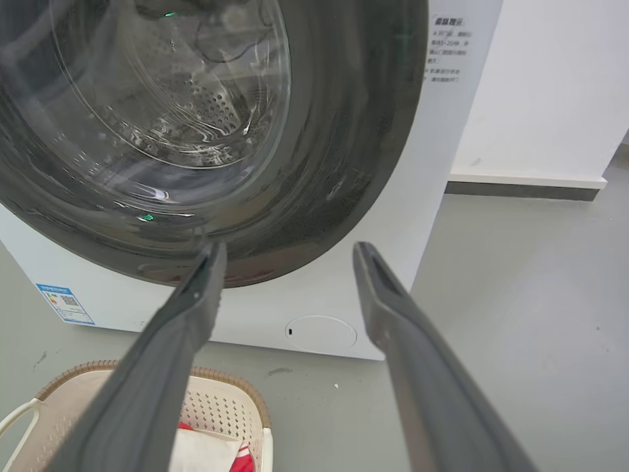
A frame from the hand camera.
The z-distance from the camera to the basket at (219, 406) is 42.6 cm.
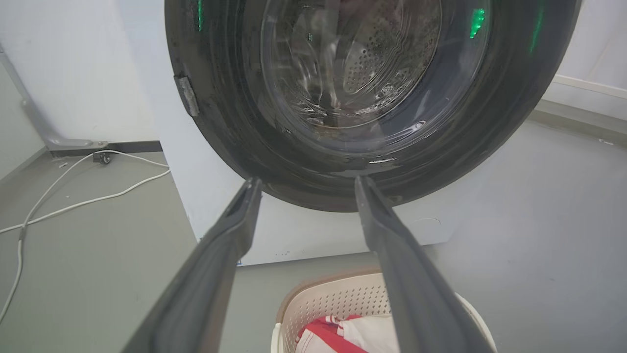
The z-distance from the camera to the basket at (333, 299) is 44.9 cm.
